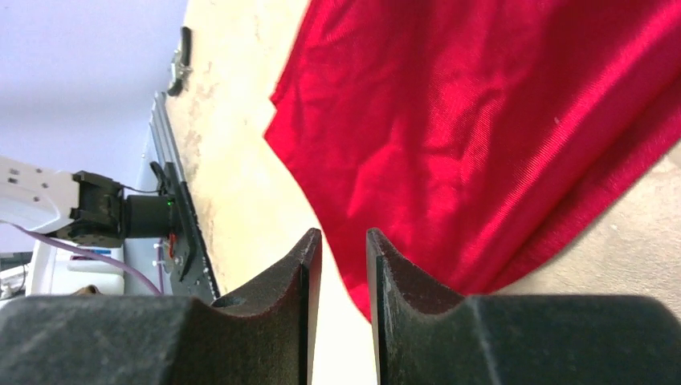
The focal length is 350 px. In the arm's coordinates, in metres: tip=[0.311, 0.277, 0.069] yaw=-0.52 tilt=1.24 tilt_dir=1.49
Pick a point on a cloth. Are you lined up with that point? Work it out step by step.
Cloth: at (479, 115)
Where the gripper would land if lowered vertically: (421, 235)
Offset right in the image ~ 0.037 m
Offset up in the image ~ 0.054 m
Image right, in the arm's axes = (cos(yaw), sin(yaw)) = (cos(-0.52), sin(-0.52)) = (0.868, -0.497)
Image up, in the arm's axes = (-sin(yaw), cos(yaw)) = (0.497, 0.868)
Move = offset right * image right + offset up * image up = 0.037 * (0.868, -0.497) + 0.054 * (0.497, 0.868) = (0.059, 0.028) m
Goal = tip + move = (0.311, 0.277) + (0.059, 0.028) = (0.370, 0.305) m
Distance to move = sqrt(0.059**2 + 0.028**2) = 0.065 m
Lined up (within 0.02 m)? 0.065 >= 0.02, so no
